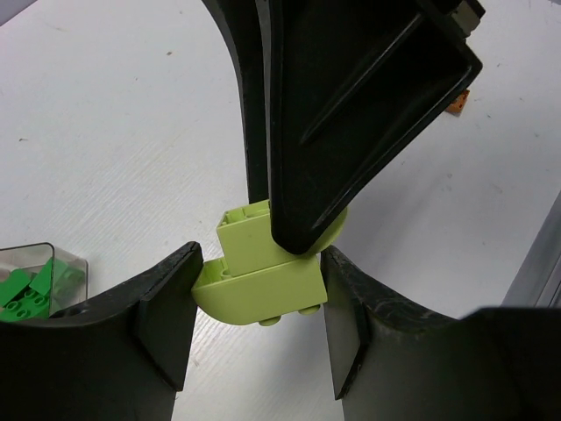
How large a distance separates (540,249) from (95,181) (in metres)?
0.482

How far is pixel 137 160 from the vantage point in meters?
0.392

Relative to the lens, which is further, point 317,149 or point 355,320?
point 317,149

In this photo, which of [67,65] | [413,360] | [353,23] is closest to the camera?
[413,360]

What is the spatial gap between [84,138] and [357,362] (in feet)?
1.378

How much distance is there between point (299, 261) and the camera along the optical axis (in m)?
0.122

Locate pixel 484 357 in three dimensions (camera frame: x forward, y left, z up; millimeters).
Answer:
(39, -24, -16)

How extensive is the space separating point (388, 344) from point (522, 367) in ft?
0.096

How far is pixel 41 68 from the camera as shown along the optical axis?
17.26 inches

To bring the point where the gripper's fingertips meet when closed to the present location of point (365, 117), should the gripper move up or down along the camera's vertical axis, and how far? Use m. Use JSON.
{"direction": "up", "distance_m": 0.048}

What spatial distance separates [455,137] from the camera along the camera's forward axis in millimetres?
401

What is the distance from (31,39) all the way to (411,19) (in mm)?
540

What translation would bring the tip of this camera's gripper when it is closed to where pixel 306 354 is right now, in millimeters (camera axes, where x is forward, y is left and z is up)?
(171, -36, -115)

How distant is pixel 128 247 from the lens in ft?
1.171

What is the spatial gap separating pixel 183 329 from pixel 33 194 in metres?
0.357

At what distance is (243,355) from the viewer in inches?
12.60

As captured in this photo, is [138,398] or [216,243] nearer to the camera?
[138,398]

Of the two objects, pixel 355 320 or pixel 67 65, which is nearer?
pixel 355 320

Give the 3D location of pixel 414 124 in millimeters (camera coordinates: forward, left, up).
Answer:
(105, -43, 27)

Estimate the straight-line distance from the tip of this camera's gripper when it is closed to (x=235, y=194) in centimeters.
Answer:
23.4

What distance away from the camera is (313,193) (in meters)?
0.111

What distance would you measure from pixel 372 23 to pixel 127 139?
1.185 feet

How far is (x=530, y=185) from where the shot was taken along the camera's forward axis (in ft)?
1.242

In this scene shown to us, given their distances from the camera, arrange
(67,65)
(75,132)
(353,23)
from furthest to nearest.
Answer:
(67,65) > (75,132) > (353,23)

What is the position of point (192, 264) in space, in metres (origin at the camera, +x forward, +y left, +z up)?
(0.128, 0.030, -0.019)

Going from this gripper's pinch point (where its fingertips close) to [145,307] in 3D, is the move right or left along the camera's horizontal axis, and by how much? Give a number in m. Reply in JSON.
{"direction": "left", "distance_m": 0.026}

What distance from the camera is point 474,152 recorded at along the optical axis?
39.3 centimetres
